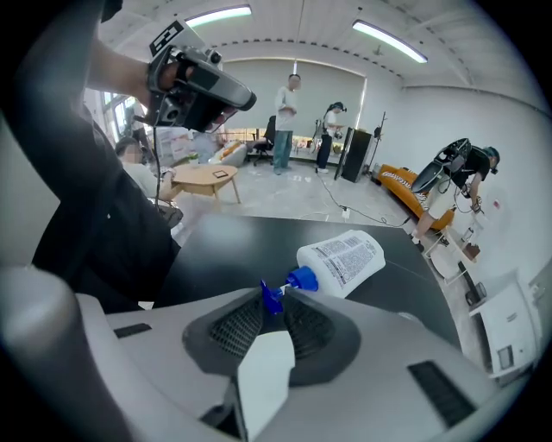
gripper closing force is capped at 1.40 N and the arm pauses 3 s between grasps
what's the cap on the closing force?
1.40 N
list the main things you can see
bottle, gripper, tables, people, ceiling lights
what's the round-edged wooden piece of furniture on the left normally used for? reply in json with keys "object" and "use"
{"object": "wooden table", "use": "putting things on"}
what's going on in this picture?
a gripper is at the blue top of a white bottle lying on a dark table, with several people in a bright room behind it.
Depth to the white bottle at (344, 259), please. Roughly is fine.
13 centimeters
